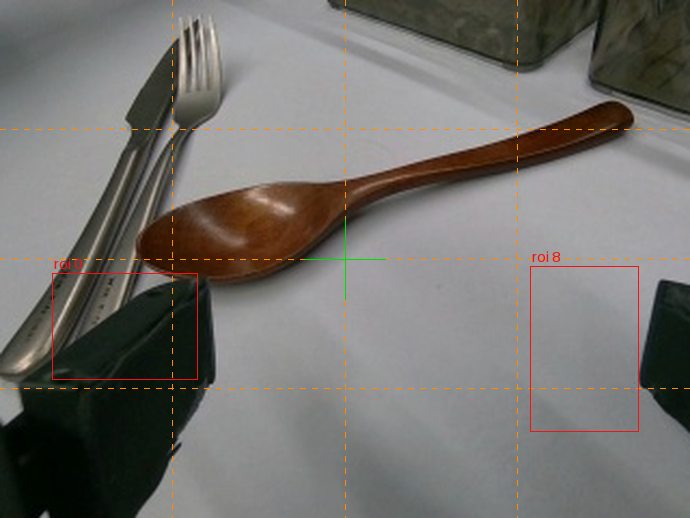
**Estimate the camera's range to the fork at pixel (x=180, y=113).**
23.5 cm.

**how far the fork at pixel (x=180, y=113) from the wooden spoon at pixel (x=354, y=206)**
12.3 cm.

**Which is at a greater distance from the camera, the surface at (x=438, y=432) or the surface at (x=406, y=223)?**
The surface at (x=406, y=223).

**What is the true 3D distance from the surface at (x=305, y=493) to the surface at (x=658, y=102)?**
18.3 cm.

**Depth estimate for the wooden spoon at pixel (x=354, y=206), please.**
16.2 cm.

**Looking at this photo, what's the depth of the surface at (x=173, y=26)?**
30.7 cm.

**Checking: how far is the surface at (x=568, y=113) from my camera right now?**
17.9 cm.

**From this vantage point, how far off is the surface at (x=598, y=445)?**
10.7 cm.

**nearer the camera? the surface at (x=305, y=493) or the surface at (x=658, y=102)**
The surface at (x=305, y=493).

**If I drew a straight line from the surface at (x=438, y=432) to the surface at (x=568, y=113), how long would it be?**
13.5 cm.

